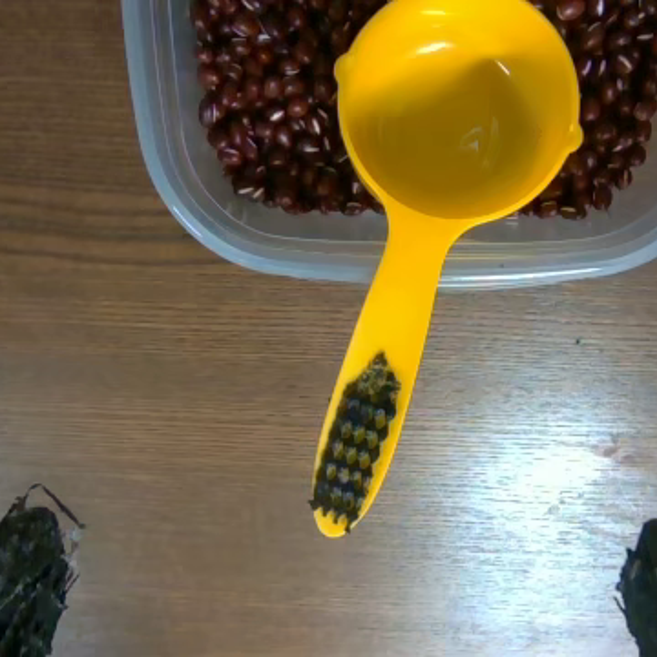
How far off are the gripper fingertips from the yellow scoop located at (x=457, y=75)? 12.5 cm
